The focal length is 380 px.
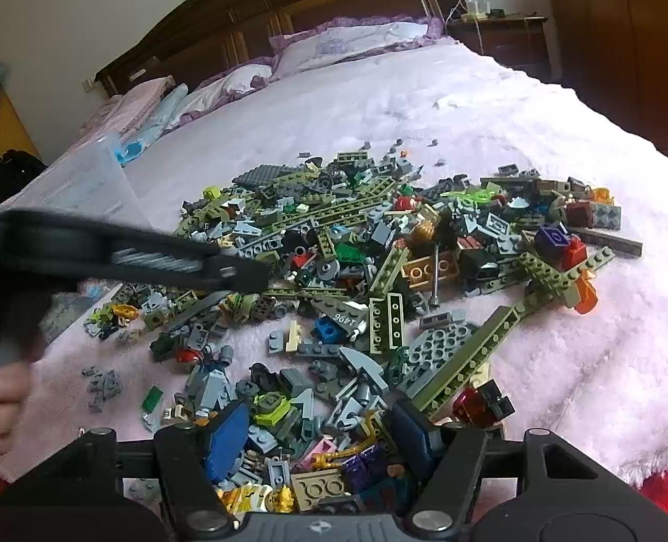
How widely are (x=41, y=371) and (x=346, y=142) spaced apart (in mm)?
435

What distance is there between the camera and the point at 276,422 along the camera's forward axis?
0.523 ft

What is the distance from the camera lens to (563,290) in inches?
6.00

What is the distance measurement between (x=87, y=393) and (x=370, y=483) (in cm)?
22.2

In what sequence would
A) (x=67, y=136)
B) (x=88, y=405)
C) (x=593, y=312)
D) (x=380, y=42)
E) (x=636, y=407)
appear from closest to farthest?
(x=636, y=407)
(x=593, y=312)
(x=88, y=405)
(x=380, y=42)
(x=67, y=136)

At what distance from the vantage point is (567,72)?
1.41 meters

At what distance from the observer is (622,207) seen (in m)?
0.21

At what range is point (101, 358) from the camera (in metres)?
0.26

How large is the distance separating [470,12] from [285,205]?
170.8 cm

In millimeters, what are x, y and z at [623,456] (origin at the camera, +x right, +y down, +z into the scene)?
(108, 63, 99)

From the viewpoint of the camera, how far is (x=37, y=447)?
19.8 cm

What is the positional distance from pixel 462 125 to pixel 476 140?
2.39 inches

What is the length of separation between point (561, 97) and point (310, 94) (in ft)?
2.06

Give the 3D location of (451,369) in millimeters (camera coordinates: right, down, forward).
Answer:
(50, 41, 154)

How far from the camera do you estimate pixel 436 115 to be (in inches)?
18.03

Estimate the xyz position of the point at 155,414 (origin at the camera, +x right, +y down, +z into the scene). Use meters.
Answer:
(-0.104, 0.082, 0.196)

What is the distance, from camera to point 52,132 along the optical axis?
212.3 centimetres

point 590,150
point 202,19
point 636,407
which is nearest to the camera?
point 636,407

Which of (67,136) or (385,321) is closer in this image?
(385,321)

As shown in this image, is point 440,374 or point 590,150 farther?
point 590,150

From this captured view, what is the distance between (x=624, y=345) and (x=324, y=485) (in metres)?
0.14

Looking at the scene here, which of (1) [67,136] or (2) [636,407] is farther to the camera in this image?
(1) [67,136]

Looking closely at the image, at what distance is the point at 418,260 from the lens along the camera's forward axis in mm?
214
